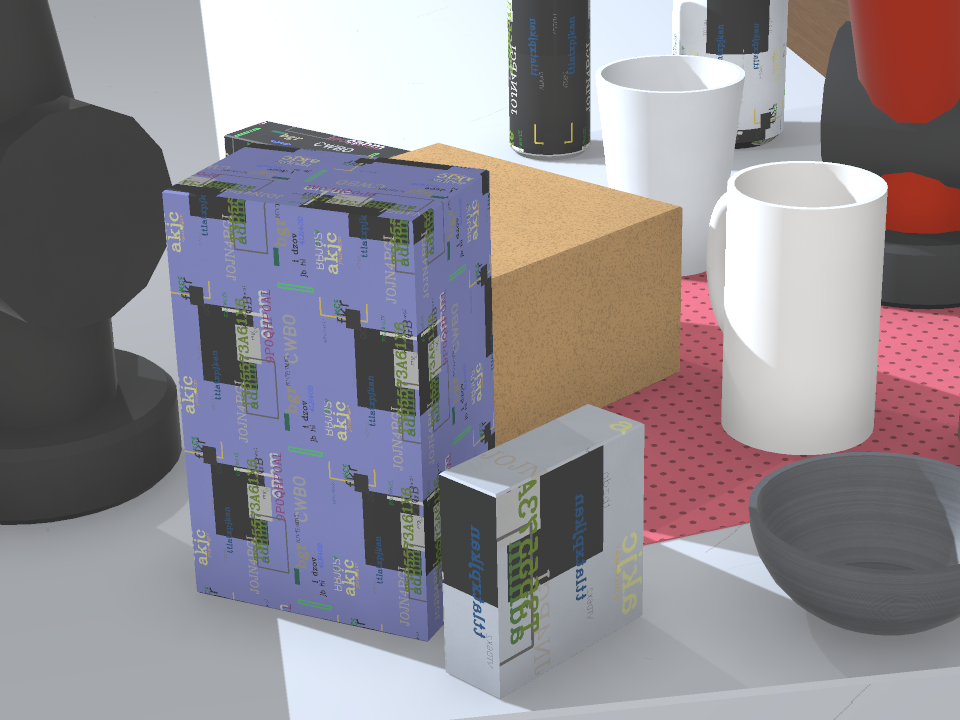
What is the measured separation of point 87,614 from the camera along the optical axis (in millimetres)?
779

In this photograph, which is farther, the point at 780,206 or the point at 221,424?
the point at 780,206

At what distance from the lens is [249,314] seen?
73.2 centimetres

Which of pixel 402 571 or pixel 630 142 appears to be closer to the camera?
pixel 402 571

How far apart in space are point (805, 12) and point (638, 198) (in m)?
3.858

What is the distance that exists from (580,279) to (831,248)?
4.58 inches

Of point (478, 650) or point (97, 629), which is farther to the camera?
point (97, 629)

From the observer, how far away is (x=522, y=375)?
2.937 feet

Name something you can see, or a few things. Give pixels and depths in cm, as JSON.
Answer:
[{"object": "mug", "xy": [798, 303], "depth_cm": 86.6}]

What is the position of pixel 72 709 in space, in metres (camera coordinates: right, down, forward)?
(-0.145, 0.124, 0.717)

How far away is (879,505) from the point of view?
2.629ft

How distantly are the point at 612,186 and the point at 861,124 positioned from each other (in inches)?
5.62

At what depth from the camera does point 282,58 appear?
1.572 m

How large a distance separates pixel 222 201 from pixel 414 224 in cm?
7.6

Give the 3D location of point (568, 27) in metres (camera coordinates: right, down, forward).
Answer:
(0.056, -0.210, 1.274)

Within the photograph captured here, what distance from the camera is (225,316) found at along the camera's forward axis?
2.417ft

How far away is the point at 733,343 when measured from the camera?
89.6 cm

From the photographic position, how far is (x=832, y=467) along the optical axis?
2.622ft
